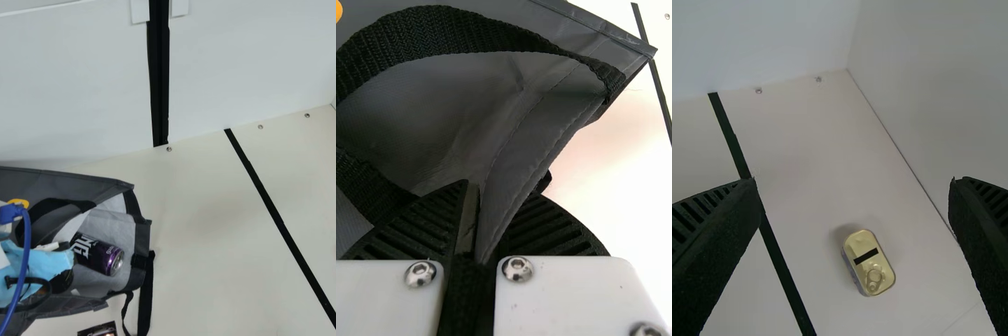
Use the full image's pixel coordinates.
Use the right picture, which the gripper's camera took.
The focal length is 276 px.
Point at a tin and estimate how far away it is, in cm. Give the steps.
Location: (868, 262)
Opposite edges: (852, 233), (882, 292)
Size in the image = √((882 - 852)² + (292 - 233)²) = 66 px
Physical size ≈ 10.1 cm
Distance from the camera = focal length · physical size / size in the image = 276 · 10.1 / 66 = 42.2 cm
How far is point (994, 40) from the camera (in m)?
0.35
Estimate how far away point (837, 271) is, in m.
0.46
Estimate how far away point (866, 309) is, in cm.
44.1
